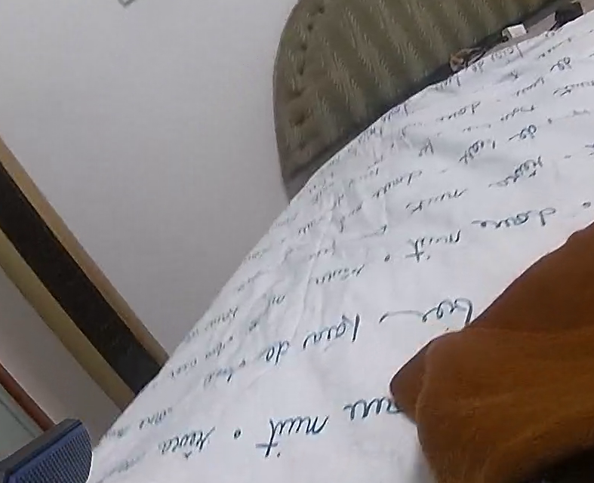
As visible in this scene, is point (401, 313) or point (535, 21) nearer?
point (401, 313)

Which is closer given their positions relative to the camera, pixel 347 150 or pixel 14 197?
pixel 347 150

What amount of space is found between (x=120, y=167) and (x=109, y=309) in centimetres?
32.3

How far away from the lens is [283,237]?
0.602m

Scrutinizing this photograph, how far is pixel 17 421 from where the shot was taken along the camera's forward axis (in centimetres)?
99.4

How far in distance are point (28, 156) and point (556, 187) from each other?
997 mm

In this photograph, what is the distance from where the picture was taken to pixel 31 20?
99.5 centimetres

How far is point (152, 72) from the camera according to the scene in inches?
42.03

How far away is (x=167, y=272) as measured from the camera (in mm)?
1127

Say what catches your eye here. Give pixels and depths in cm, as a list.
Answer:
- bed (280, 391): 28.1 cm

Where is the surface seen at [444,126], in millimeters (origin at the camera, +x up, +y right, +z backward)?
(112, 142, -527)

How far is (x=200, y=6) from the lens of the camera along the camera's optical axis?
3.518 feet

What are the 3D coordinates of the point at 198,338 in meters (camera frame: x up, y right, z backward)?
(-0.084, -0.086, -0.485)

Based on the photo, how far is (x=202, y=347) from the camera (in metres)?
0.461

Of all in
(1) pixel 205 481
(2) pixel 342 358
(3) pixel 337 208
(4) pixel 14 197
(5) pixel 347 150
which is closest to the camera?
(1) pixel 205 481

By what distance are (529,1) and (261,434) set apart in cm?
127.1

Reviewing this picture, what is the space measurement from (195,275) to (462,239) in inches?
34.62

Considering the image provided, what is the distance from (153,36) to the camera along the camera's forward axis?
3.476 ft
